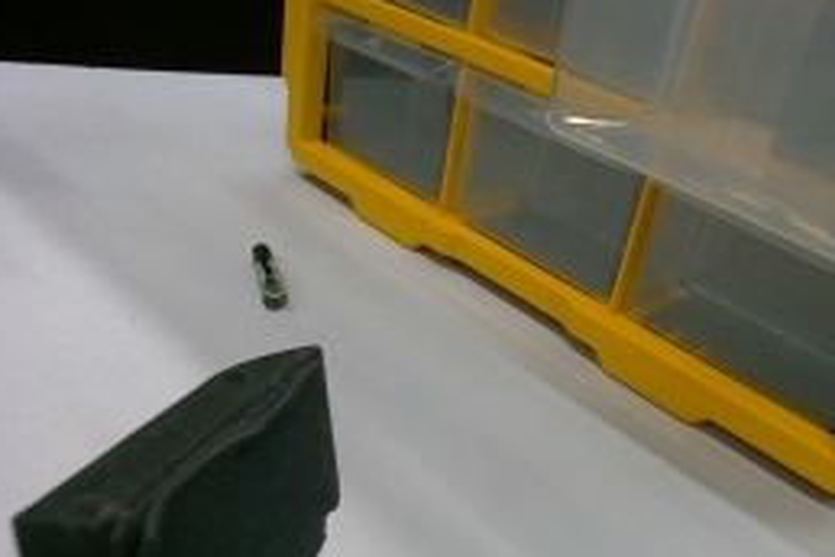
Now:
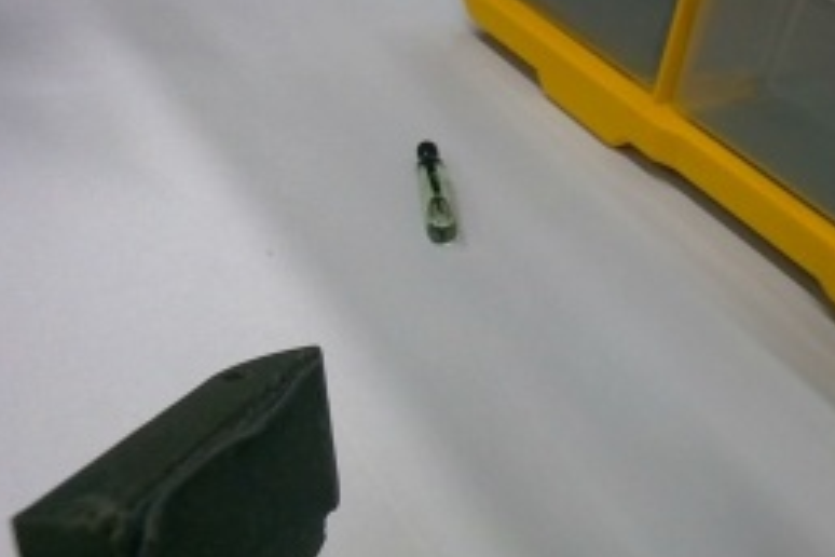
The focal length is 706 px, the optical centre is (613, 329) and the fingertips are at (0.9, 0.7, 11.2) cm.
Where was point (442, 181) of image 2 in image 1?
[274, 268]
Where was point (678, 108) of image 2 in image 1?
[457, 216]
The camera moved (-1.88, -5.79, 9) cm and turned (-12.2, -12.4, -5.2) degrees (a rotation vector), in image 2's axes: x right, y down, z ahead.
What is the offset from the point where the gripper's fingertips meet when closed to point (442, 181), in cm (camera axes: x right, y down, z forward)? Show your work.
In image 1: (274, 268)
Lens distortion: small
With the camera's turn undone = (274, 268) rotated by (12.2, 12.4, 5.2) degrees = (450, 98)
Disparity in y = 98 - 181 = -83 px
Pixels from centre = 98 - 329 = -231 px
Depth = (focal length * move down - pixels from centre * move ahead) / disparity = (706 * (-5.79) - (-231) * 9) / (-83) = (-4087.74 - (-2079)) / (-83) = -2008.74 / (-83) = 24.2 cm
Right of the camera = (x - centre x) * depth / focal length = (442 - 613) * 24.2 / 706 = -5.9 cm
Down from the camera = (y - centre y) * depth / focal length = (181 - 329) * 24.2 / 706 = -5.1 cm
Offset = (right, down, depth) - fingertips = (-5.9, -5.1, 24.2) - (0.9, 0.7, 11.2) = (-6.8, -5.8, 13.0) cm
Between the fingers? no
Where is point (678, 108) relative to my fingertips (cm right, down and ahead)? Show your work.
In image 1: (457, 216)
Lens distortion: small
With the camera's turn undone = (457, 216) rotated by (12.2, 12.4, 5.2) degrees = (626, 51)
Disparity in y = 51 - 108 = -57 px
Pixels from centre = 51 - 329 = -278 px
Depth = (focal length * move down - pixels from centre * move ahead) / disparity = (706 * (-5.79) - (-278) * 9) / (-57) = (-4087.74 - (-2502)) / (-57) = -1585.74 / (-57) = 27.8 cm
Right of the camera = (x - centre x) * depth / focal length = (678 - 613) * 27.8 / 706 = 2.6 cm
Down from the camera = (y - centre y) * depth / focal length = (108 - 329) * 27.8 / 706 = -8.7 cm
Offset = (right, down, depth) - fingertips = (2.6, -8.7, 27.8) - (0.9, 0.7, 11.2) = (1.7, -9.4, 16.6) cm
Between the fingers? no
